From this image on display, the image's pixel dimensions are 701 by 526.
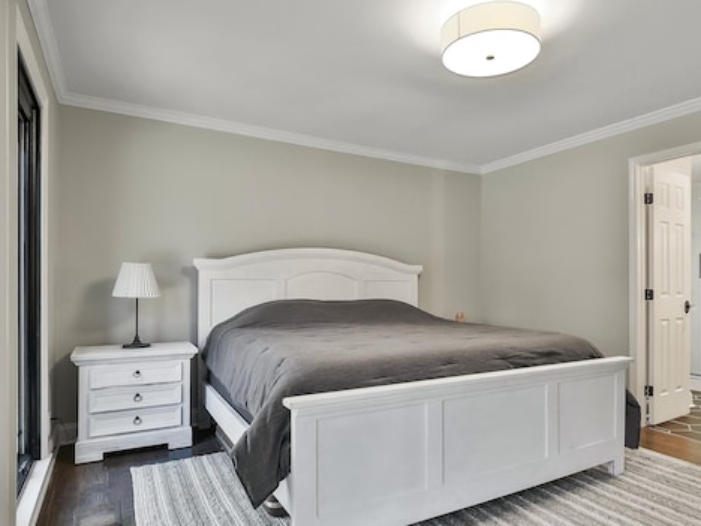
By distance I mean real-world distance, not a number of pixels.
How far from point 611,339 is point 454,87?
93.1 inches

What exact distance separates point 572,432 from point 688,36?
6.89 ft

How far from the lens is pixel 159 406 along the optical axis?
309 cm

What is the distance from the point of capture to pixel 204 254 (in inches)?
149

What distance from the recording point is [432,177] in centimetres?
485

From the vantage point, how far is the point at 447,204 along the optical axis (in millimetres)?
4922

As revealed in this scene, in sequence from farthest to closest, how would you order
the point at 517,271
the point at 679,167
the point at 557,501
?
1. the point at 517,271
2. the point at 679,167
3. the point at 557,501

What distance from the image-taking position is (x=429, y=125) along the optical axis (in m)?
3.80

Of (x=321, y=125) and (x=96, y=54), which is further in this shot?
(x=321, y=125)

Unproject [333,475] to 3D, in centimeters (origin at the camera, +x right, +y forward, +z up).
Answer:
(-6, 176, -80)

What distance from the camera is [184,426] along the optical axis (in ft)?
10.4

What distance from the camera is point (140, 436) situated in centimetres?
305

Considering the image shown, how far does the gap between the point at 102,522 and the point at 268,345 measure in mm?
1049

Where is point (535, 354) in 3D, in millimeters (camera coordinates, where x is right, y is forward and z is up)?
(966, 2377, -477)

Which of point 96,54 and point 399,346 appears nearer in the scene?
point 399,346

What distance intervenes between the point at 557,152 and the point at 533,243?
2.81 ft

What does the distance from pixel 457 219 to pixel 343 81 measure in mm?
2385

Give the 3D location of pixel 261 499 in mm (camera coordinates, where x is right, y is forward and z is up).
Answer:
(-319, 1711, -860)

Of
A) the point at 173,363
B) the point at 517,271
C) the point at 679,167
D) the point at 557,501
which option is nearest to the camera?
the point at 557,501

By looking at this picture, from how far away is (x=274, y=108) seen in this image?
11.6 ft

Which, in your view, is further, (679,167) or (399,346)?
(679,167)

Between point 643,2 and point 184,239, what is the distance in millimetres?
3203

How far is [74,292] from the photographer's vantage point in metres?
3.39
